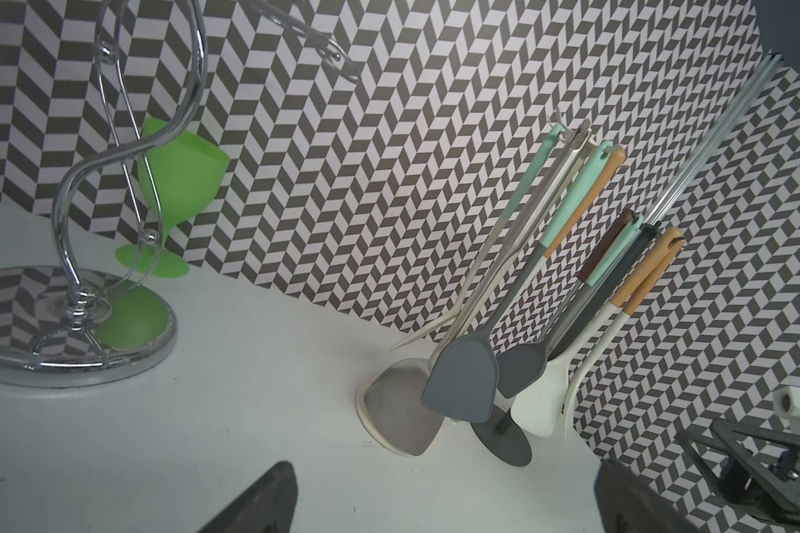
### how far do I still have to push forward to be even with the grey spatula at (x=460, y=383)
0.212 m

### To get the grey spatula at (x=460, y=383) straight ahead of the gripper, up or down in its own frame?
down

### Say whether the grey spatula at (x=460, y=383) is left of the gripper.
no

